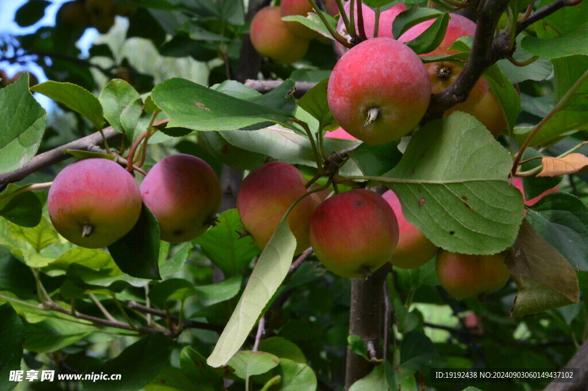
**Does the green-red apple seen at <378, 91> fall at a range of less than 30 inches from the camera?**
Yes.

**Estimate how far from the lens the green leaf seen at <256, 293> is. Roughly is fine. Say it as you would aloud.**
Fifteen inches.

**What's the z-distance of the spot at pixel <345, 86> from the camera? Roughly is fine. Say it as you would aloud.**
Fifteen inches.

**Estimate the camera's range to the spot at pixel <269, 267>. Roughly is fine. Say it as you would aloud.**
Fifteen inches.

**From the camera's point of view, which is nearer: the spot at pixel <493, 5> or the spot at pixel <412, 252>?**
The spot at pixel <493, 5>.

